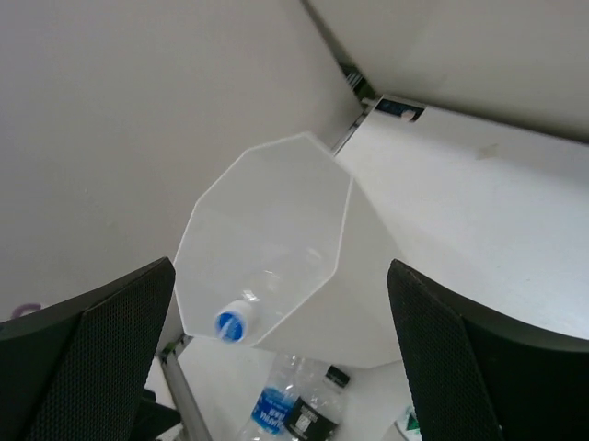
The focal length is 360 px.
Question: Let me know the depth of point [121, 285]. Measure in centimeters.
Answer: 11.1 cm

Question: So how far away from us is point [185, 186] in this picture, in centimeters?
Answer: 67.4 cm

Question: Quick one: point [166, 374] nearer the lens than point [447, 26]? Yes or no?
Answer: no

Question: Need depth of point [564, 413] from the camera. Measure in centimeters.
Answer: 5.6 cm

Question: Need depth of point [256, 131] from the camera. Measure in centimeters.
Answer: 69.8 cm

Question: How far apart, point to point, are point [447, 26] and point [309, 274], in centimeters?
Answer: 37.5 cm

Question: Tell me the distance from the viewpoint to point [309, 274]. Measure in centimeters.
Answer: 52.5 cm

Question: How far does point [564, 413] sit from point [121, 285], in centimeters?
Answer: 11.1 cm

